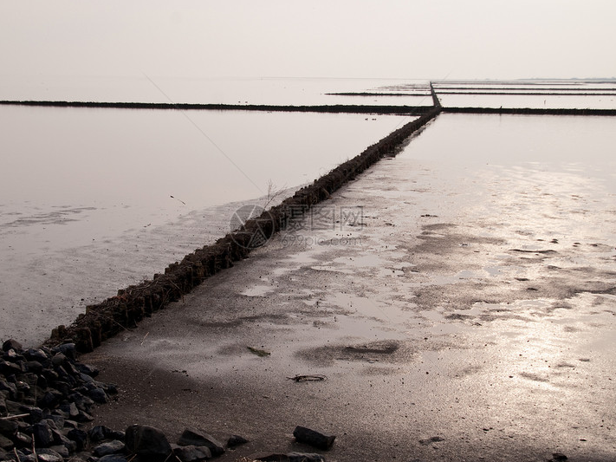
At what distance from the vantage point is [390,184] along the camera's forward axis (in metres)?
16.7

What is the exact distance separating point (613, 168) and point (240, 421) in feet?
57.5

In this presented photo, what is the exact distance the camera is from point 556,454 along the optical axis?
4584 mm

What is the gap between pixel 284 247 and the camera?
10.3m

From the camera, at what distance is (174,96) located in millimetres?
63915

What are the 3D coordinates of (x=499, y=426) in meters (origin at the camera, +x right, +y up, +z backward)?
(1.39, -1.42, -4.99)

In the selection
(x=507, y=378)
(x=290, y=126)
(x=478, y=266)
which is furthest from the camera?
(x=290, y=126)

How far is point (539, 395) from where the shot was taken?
548cm

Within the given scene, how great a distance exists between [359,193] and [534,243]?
217 inches

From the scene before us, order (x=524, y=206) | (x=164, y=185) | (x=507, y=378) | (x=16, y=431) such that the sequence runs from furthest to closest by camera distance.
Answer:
(x=164, y=185) > (x=524, y=206) > (x=507, y=378) > (x=16, y=431)

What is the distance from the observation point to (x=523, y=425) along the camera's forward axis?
500 cm

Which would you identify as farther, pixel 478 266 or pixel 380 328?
pixel 478 266

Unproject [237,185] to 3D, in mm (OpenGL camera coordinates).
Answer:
(-1739, 1138, -16827)

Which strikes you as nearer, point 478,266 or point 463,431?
point 463,431

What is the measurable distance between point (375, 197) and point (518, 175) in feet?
17.3

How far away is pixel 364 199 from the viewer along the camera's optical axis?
14501mm

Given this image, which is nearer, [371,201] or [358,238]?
[358,238]

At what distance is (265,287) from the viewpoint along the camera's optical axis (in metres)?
8.29

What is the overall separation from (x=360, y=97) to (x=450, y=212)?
5536 centimetres

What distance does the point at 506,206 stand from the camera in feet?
44.4

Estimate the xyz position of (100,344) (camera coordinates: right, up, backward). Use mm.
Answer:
(-1981, -1081, -6457)

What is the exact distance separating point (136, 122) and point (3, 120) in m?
6.96

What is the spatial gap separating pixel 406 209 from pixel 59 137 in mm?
18530
